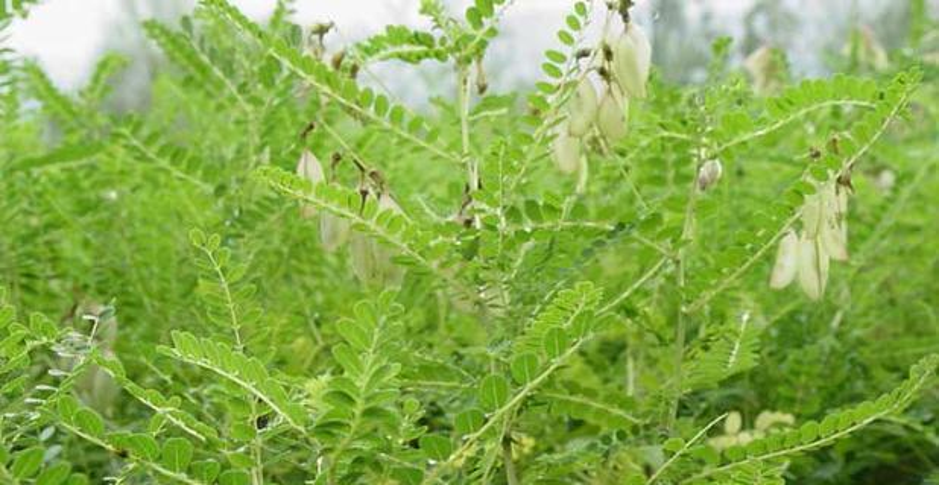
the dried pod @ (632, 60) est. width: 0.5 inches
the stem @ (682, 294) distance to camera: 27.5 inches
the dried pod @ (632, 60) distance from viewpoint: 27.6 inches
